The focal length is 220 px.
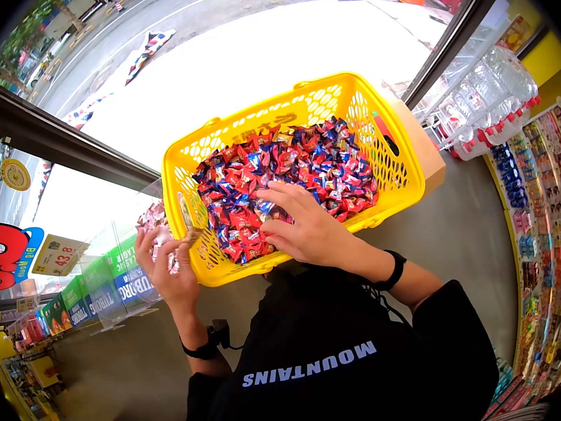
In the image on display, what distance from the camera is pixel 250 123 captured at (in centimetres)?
43.7

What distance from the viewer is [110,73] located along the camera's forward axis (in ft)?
9.810

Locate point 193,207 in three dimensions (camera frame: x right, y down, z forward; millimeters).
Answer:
(-191, -8, 446)

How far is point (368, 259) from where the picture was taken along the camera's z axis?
0.310 metres

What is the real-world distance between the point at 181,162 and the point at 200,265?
0.234 m

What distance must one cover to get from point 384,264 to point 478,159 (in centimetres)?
263.9

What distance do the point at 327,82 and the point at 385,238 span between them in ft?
5.469

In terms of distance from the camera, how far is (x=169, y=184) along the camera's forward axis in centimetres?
39.4

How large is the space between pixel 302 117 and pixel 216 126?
0.208m

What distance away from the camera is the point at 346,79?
1.258ft

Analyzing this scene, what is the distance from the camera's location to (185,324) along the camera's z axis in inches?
11.57

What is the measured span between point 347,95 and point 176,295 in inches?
20.60

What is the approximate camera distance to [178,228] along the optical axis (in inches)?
14.85

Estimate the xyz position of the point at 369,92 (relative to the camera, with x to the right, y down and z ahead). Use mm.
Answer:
(183, -247, 372)

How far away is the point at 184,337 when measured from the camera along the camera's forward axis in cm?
30.2

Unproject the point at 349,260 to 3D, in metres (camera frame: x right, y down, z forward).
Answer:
(0.103, 0.074, 0.302)

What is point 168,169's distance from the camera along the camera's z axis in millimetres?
400

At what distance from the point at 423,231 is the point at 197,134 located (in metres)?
1.680
